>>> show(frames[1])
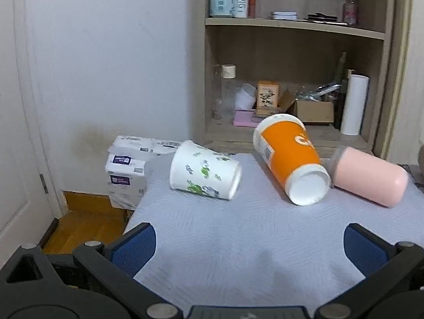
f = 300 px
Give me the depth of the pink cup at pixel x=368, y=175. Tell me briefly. That's 38.2 cm.
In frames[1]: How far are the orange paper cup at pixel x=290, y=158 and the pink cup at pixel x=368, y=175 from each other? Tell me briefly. The distance is about 11.3 cm.
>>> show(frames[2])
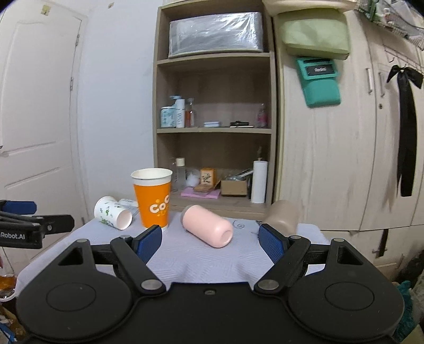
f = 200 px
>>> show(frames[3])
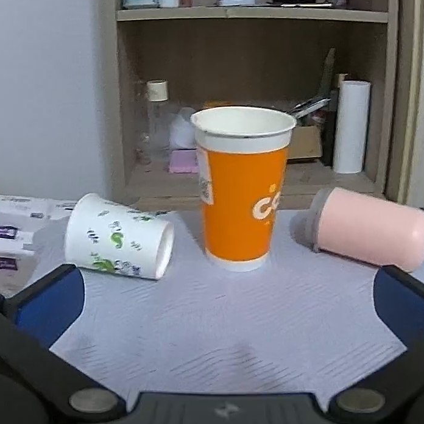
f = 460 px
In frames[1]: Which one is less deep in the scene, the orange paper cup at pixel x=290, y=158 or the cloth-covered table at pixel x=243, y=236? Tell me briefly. the cloth-covered table
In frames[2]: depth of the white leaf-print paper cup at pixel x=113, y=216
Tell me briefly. Close to 40.6 cm.
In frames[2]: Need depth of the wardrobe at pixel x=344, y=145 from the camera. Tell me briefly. I'd estimate 56.3 cm.
